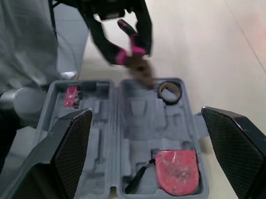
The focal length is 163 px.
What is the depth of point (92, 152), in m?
0.24
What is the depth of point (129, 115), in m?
0.28
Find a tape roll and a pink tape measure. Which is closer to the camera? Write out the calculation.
Tape roll: pixel (170, 92), depth ≈ 29.9 cm
Pink tape measure: pixel (176, 171), depth ≈ 21.8 cm
Depths: 21.8 < 29.9
Answer: pink tape measure
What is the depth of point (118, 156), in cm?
23.3
